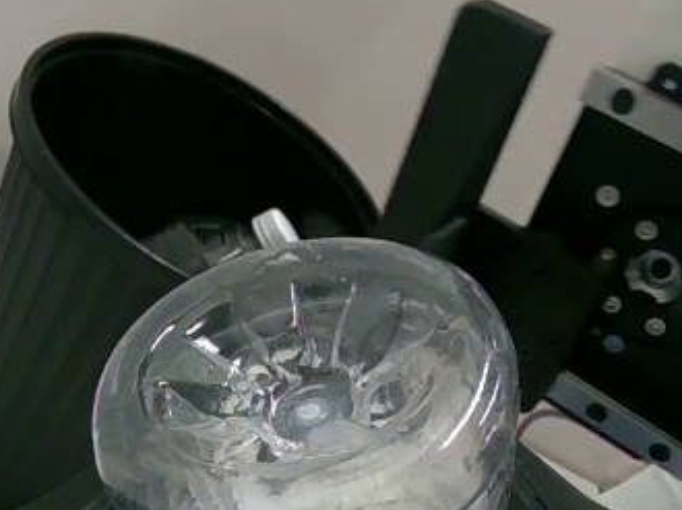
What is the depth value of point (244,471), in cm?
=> The depth is 9.8 cm.
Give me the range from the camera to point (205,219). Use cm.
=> Close to 60.3 cm.
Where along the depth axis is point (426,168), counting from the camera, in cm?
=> Point (426,168) sits about 20.1 cm away.
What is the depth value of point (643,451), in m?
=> Estimated at 0.219 m.
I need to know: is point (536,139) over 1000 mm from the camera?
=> no
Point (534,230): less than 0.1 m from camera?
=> no
